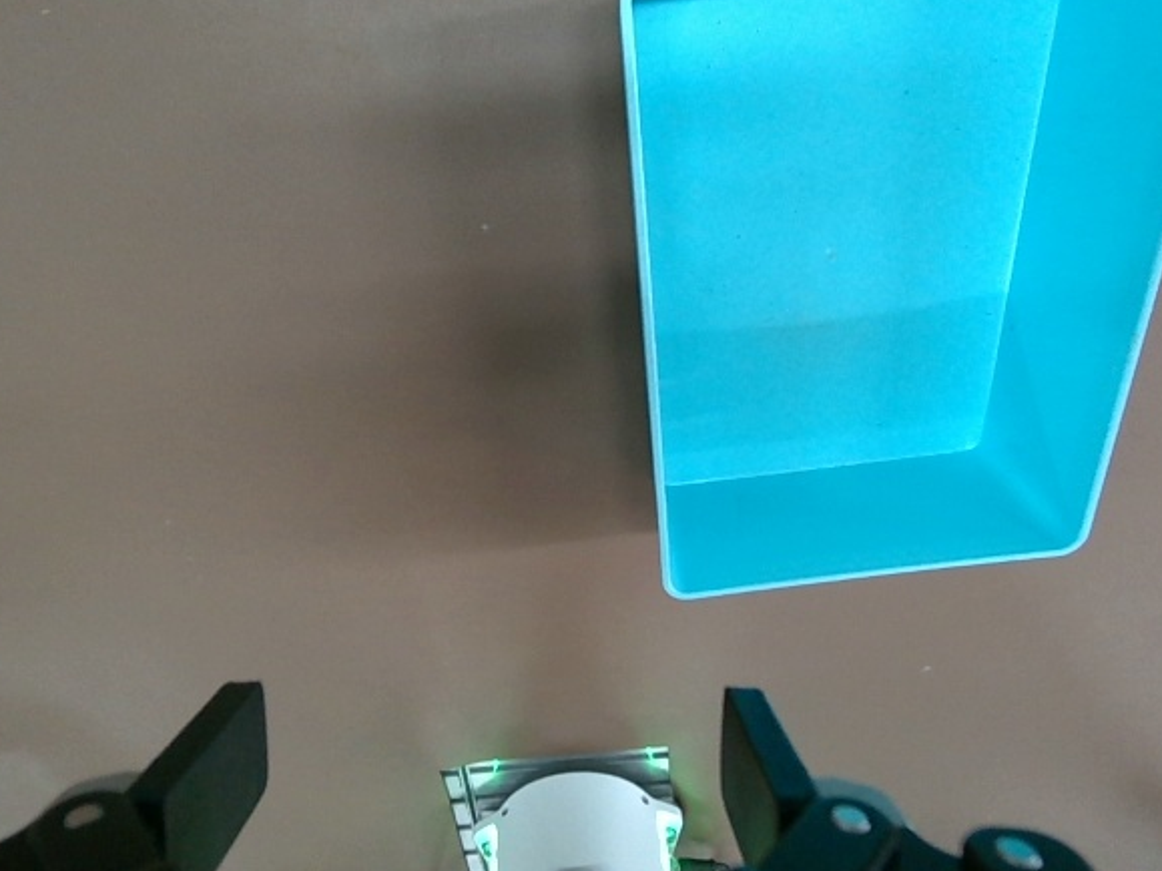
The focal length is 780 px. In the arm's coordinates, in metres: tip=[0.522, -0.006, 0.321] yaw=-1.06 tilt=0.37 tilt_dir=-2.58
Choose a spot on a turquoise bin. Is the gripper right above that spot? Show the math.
Turquoise bin: at (912, 145)
Where the gripper would land: (515, 268)
Error right in the image ≈ 0.218 m
Error up in the image ≈ 0.067 m
Image right, in the arm's axes = (cos(yaw), sin(yaw)) = (cos(-1.06), sin(-1.06)) = (0.489, -0.872)
Image up, in the arm's axes = (-sin(yaw), cos(yaw)) = (0.872, 0.489)
Move = error right × image right + error up × image up = 0.218 × (0.489, -0.872) + 0.067 × (0.872, 0.489) = (0.165, -0.157) m
Target = tip + move = (0.522, -0.006) + (0.165, -0.157) = (0.687, -0.163) m
Length of the move = √(0.165² + (-0.157)²) = 0.228 m
Lined up (within 0.02 m)? 0.228 ≥ 0.02, so no
